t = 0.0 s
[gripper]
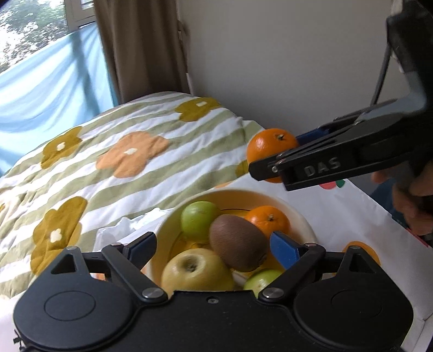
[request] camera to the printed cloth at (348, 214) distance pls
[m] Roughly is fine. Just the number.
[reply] 0.27
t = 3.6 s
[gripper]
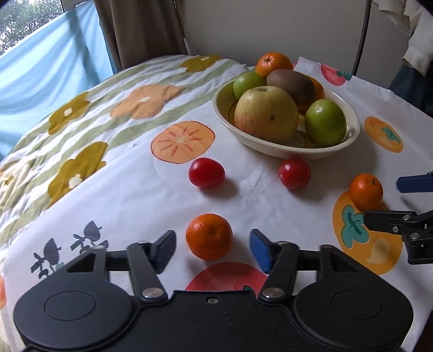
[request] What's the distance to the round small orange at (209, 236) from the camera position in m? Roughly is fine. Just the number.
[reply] 0.14
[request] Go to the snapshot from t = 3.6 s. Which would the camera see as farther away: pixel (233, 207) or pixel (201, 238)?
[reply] pixel (233, 207)
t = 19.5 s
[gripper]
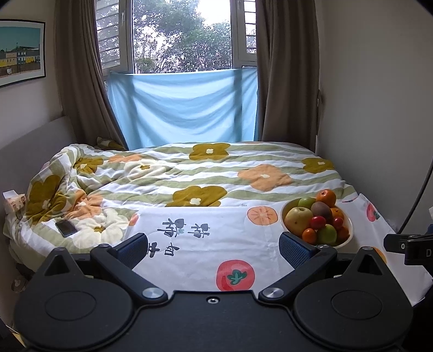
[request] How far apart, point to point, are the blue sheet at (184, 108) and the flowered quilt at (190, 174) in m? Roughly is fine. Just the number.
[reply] 0.78
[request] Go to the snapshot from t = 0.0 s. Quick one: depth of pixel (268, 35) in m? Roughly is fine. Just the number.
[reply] 0.70
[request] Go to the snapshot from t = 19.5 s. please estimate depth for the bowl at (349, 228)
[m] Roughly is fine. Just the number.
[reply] 0.42
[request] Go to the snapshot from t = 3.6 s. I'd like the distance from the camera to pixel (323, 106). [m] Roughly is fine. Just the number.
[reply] 0.20
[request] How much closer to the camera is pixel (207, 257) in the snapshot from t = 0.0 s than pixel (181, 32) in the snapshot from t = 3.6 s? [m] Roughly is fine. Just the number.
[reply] 0.98
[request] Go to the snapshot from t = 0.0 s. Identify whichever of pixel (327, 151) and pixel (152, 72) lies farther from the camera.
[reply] pixel (152, 72)
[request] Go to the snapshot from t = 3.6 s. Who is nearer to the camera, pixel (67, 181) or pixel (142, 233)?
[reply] pixel (142, 233)
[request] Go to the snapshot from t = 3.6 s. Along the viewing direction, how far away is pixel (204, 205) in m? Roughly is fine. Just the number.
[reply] 0.19
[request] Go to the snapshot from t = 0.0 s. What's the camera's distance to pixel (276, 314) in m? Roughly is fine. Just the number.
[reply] 0.05
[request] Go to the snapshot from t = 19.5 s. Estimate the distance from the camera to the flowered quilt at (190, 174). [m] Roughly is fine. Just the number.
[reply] 1.16
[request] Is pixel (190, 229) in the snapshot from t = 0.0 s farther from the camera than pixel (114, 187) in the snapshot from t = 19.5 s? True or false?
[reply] False
